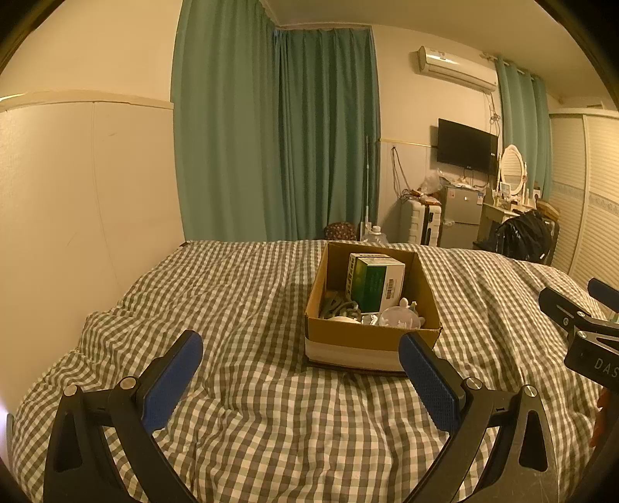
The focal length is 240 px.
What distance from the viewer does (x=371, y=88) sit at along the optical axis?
1744 millimetres

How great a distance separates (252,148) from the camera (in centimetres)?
135.6

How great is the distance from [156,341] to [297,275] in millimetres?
348

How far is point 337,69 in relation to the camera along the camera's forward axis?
1725 mm

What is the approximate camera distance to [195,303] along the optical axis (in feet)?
1.51

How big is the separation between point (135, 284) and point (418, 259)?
629mm

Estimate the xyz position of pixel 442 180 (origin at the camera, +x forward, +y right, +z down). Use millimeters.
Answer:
(1767, 1279, -760)

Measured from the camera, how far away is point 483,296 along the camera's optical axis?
0.43m

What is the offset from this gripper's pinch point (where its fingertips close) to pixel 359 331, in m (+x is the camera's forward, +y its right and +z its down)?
(0.157, 0.075, 0.049)

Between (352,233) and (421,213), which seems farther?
(352,233)

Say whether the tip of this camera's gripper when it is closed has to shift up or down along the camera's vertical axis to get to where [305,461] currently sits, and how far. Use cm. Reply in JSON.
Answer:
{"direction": "down", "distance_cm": 18.5}

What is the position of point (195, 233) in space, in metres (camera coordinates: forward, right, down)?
(0.931, -0.439, -0.135)

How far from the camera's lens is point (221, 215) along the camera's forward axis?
112.9 cm

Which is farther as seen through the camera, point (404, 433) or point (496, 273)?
point (496, 273)

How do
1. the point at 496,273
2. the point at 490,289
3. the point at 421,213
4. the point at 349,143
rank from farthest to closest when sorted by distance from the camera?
the point at 349,143, the point at 421,213, the point at 496,273, the point at 490,289

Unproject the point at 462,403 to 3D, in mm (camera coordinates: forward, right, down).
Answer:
(52, 51, 44)

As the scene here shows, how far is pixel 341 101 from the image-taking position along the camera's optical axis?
74.26 inches

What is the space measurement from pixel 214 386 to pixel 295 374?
12.9 cm

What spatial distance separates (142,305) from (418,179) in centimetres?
235.0

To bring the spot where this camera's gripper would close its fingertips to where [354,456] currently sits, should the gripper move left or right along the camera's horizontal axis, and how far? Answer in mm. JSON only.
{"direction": "right", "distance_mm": 61}

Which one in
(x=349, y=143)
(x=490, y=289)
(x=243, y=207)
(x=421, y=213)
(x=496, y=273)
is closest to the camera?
(x=490, y=289)

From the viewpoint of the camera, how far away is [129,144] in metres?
0.45

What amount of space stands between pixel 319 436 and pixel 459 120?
266.5 cm

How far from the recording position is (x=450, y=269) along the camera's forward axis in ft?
1.82

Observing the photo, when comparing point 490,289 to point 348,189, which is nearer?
point 490,289

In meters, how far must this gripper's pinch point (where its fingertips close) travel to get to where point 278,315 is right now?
0.32

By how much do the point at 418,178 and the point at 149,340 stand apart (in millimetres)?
2375
